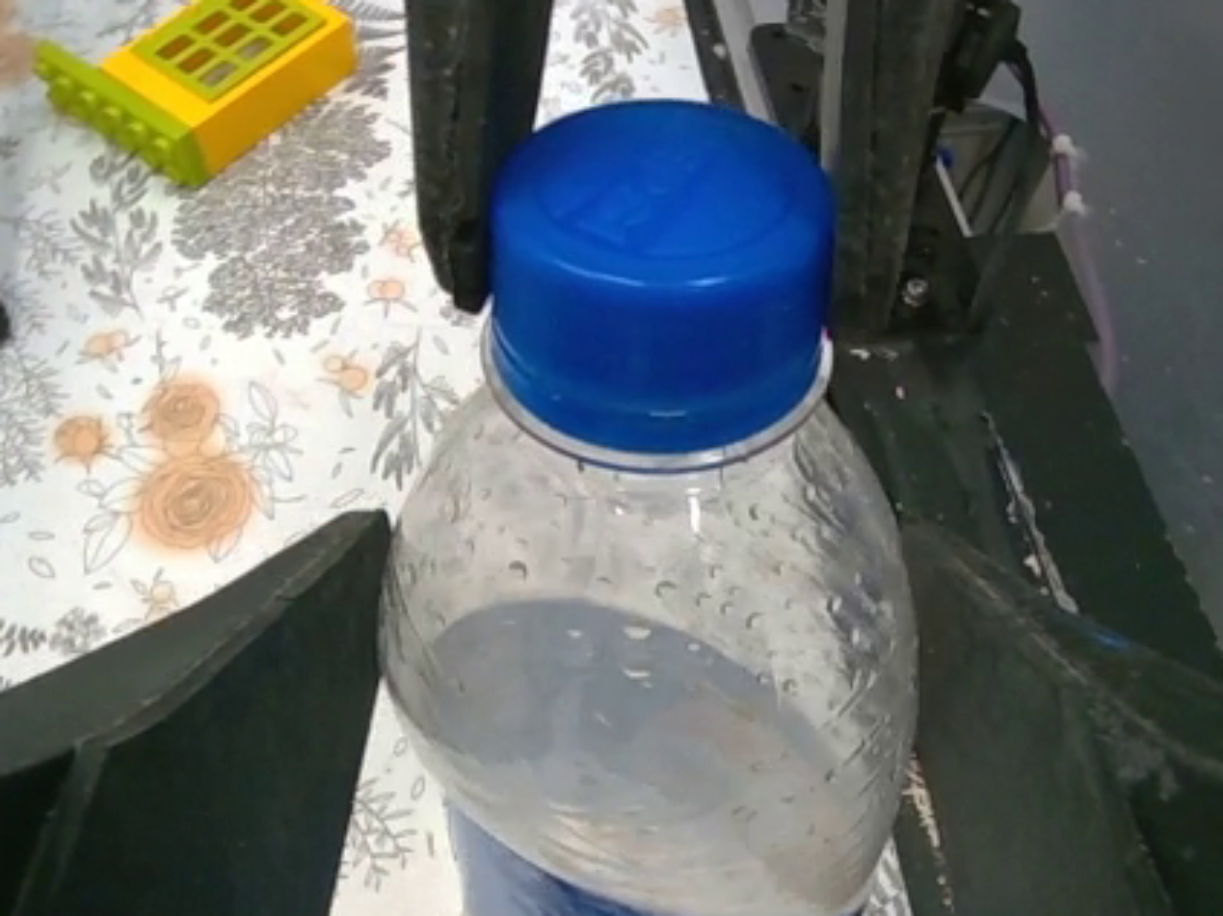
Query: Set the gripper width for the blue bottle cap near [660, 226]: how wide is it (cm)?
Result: Looks like 2.7cm.
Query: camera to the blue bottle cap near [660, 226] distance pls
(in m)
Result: Maybe 0.089m.
